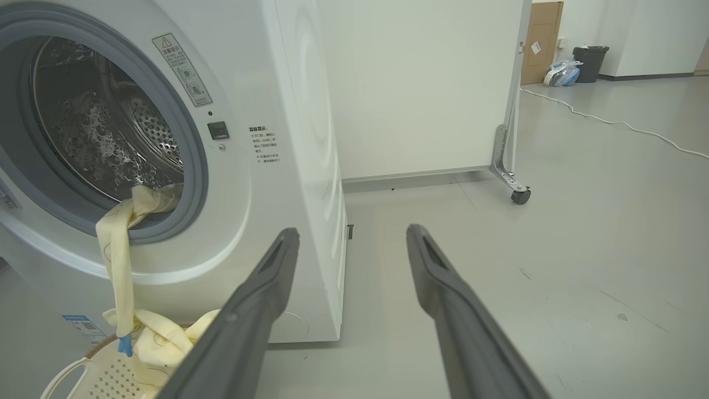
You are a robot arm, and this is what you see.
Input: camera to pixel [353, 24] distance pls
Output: 809 mm
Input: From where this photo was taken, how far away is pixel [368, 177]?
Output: 1077 mm
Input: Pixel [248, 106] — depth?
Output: 316 mm
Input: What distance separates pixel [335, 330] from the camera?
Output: 538 mm
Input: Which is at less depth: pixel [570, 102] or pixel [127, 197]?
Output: pixel [127, 197]
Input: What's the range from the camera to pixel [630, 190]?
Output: 939 mm
